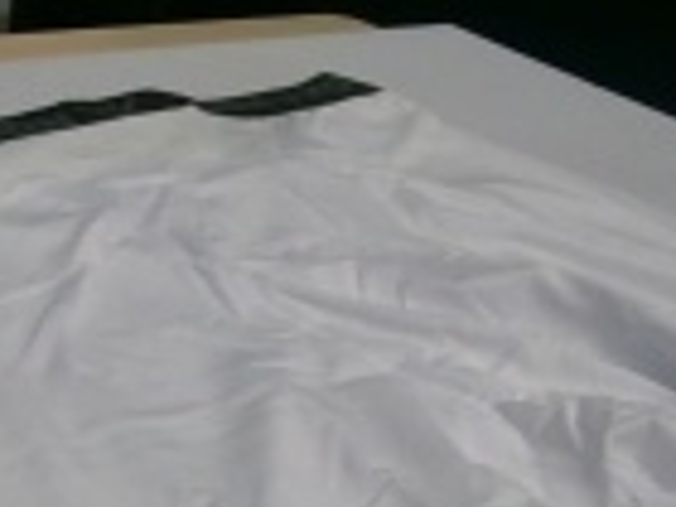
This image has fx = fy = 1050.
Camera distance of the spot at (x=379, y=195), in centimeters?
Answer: 46.8
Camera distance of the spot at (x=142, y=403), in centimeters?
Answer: 30.3
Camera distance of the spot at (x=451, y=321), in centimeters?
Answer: 38.5
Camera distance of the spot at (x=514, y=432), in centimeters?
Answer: 33.4
